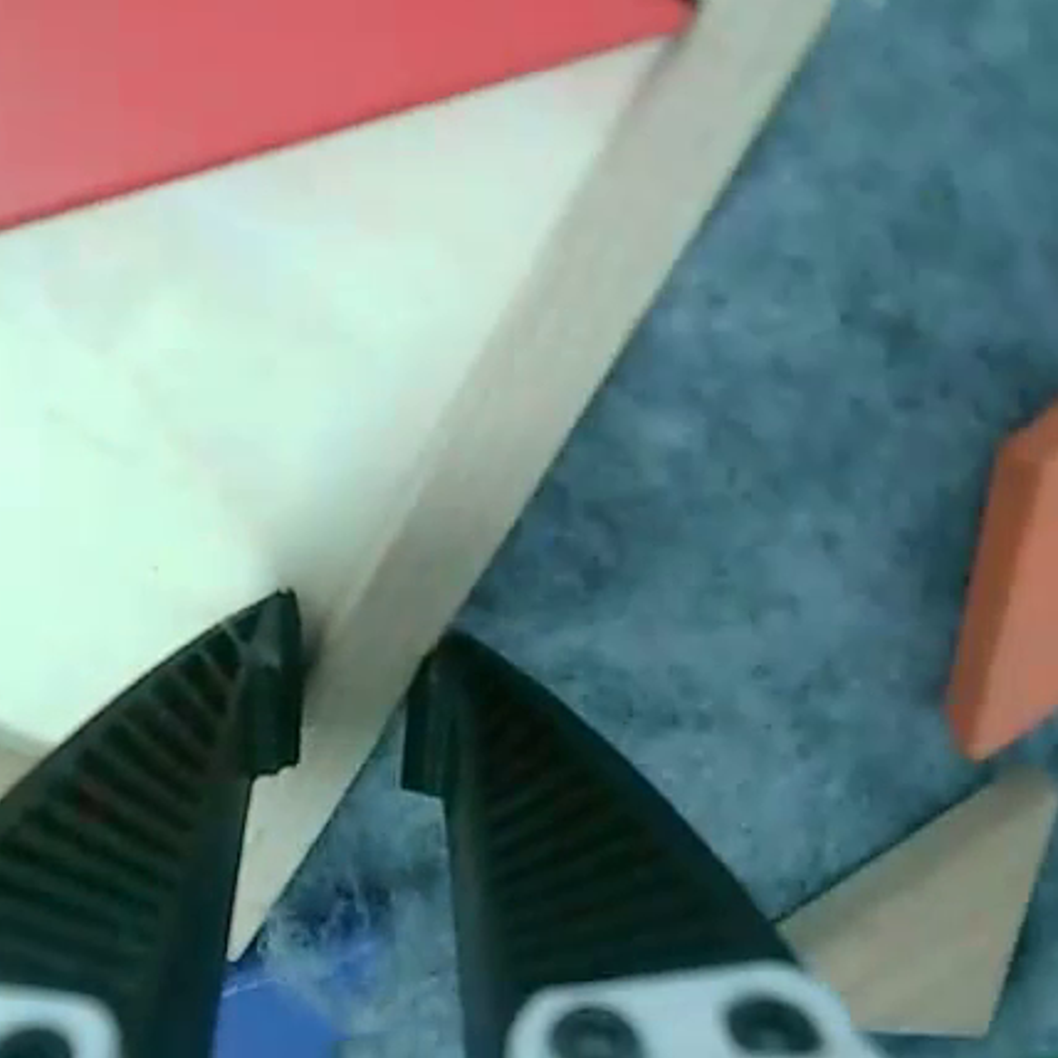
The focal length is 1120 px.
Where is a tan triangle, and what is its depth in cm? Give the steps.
Position in the image: (943, 943)
Endpoints: (905, 839), (1002, 983)
Size in the image = √((1002 - 905)² + (983 - 839)²) = 174 px
True size ≈ 2.1 cm
Distance = focal length · true size / size in the image = 1120 · 2.1 / 174 = 13.5 cm
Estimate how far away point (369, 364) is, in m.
0.11
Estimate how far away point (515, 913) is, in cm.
8.4
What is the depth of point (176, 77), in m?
0.10
